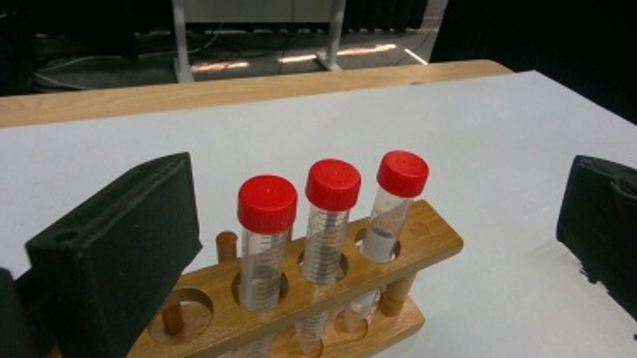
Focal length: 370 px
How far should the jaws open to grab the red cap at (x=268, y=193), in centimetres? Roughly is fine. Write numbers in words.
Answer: two centimetres
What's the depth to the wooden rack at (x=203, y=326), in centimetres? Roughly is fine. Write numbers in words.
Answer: fourteen centimetres
